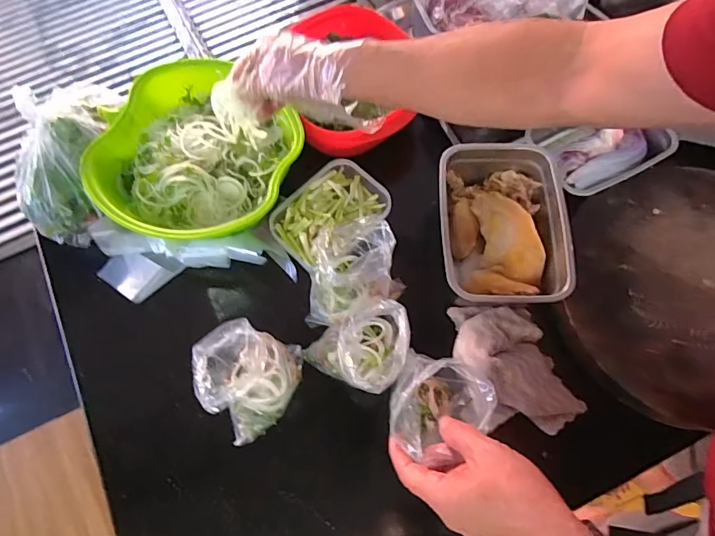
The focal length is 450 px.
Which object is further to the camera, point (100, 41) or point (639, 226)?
point (100, 41)

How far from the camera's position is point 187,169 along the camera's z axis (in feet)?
1.88

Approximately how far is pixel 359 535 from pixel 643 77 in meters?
0.52

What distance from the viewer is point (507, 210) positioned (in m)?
0.60

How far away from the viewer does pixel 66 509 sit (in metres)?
1.08

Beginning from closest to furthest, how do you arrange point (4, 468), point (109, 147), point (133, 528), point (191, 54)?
1. point (133, 528)
2. point (109, 147)
3. point (4, 468)
4. point (191, 54)

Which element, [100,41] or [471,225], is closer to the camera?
[471,225]

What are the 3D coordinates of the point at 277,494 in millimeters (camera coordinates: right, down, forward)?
(-95, 267, 529)

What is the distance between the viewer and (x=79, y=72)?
158.6 cm

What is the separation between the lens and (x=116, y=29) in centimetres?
171.7

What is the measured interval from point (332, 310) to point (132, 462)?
0.994 ft

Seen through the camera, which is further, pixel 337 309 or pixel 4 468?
pixel 4 468

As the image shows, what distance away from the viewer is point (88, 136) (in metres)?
0.59

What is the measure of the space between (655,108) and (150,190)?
539 mm

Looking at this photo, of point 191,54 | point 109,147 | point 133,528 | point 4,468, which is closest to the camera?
point 133,528

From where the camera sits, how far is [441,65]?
1.352 ft

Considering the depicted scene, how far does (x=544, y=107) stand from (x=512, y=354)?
282 millimetres

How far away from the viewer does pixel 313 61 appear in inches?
18.22

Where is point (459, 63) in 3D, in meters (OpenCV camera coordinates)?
(0.090, -0.182, 0.406)

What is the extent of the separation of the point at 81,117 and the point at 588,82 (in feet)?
1.95

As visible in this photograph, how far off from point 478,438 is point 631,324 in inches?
12.37

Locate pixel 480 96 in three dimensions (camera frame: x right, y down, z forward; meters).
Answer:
(0.108, -0.152, 0.407)

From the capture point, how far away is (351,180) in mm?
629
